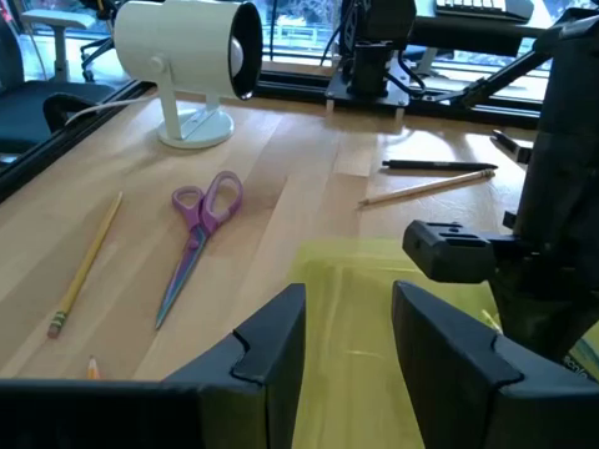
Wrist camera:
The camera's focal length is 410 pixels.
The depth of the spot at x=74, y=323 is 318 mm.
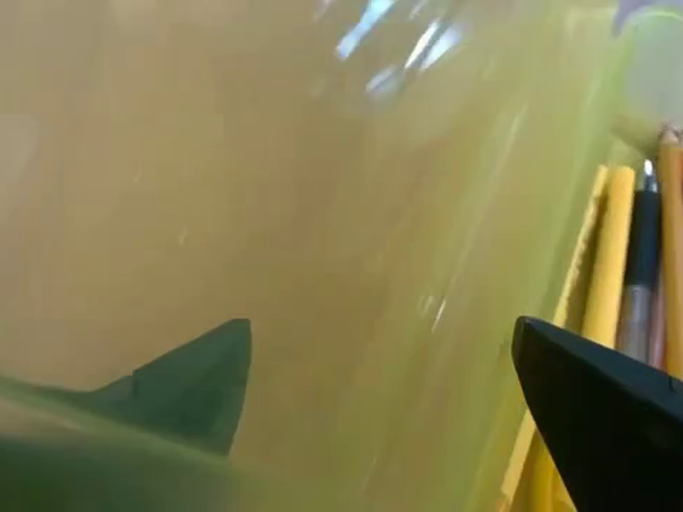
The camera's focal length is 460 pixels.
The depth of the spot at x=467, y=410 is 144 mm.
